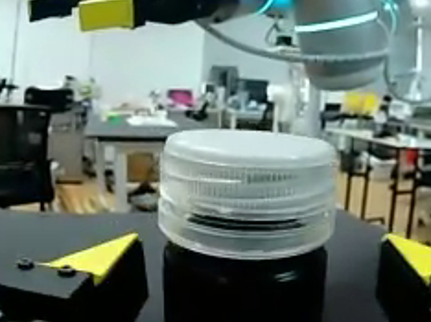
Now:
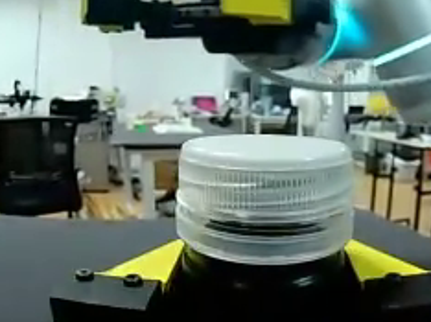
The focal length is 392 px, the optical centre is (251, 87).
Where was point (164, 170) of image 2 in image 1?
[138, 162]
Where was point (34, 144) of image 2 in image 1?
[8, 133]
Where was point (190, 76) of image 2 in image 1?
[166, 68]
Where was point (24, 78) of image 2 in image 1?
[1, 66]
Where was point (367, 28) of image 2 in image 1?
moved
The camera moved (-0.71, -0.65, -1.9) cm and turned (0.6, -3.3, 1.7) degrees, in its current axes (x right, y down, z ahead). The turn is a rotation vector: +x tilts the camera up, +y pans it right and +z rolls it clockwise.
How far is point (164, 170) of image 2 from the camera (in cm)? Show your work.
Same point in image 1: (138, 162)
Lens distortion: too large to triangulate
Depth by eye ≈ 253.9 cm
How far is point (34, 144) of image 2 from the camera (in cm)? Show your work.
Same point in image 1: (8, 133)
Lens distortion: too large to triangulate
Depth by eye ≈ 149.8 cm
